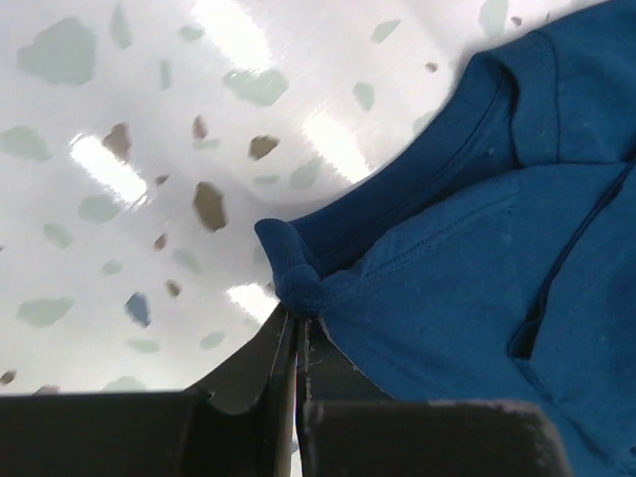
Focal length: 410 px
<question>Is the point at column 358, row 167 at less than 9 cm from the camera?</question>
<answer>no</answer>
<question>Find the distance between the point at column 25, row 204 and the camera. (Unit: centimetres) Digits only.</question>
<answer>16.0</answer>
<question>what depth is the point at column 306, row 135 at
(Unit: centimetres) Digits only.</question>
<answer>17.1</answer>
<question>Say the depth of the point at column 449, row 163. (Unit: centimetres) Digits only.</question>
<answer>18.2</answer>
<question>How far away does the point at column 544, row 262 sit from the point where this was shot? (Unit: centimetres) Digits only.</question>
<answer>20.7</answer>
